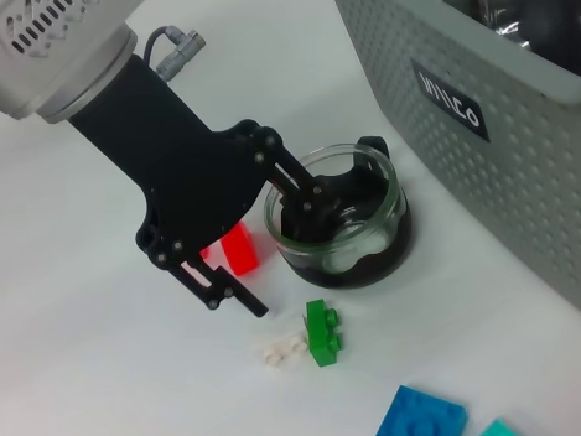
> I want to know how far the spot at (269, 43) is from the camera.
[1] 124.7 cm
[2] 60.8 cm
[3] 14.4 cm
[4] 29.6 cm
[2]
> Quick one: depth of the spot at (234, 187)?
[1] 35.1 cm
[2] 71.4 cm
[1]
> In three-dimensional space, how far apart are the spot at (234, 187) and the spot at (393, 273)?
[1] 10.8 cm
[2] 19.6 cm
[1]
